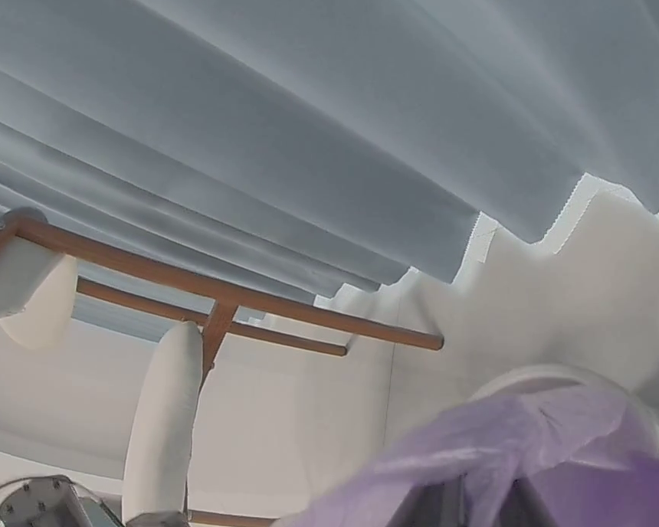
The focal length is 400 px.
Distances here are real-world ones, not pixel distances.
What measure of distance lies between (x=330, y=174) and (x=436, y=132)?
7.01 inches

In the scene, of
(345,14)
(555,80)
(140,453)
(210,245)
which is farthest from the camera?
(210,245)

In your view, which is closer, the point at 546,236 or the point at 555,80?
the point at 555,80

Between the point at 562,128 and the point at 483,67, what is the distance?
0.354 ft

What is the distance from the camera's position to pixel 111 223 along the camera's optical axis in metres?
0.890

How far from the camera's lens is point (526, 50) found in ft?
0.820

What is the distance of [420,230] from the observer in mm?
635

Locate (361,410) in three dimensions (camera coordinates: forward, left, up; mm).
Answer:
(850, -57, -319)

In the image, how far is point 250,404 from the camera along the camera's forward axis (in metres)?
1.360

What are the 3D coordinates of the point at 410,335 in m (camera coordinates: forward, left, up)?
(0.662, -0.133, -0.123)

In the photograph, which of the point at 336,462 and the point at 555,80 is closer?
the point at 555,80

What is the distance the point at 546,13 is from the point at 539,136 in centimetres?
23.5

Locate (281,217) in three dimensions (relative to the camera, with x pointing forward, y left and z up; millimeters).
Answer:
(684, 81, 74)

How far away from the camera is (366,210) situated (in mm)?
592

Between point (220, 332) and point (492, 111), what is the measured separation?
45.9cm

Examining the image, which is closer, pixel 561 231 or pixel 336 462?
pixel 561 231

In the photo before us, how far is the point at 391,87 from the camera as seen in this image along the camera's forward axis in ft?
1.277

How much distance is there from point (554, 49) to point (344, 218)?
381mm

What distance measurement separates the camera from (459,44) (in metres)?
0.354

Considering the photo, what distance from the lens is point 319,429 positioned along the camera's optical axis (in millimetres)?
968

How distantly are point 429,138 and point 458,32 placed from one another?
0.126 m

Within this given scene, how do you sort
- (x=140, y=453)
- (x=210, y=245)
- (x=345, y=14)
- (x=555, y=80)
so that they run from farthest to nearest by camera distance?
(x=210, y=245)
(x=140, y=453)
(x=345, y=14)
(x=555, y=80)

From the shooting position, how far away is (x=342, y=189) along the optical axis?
56.9 cm
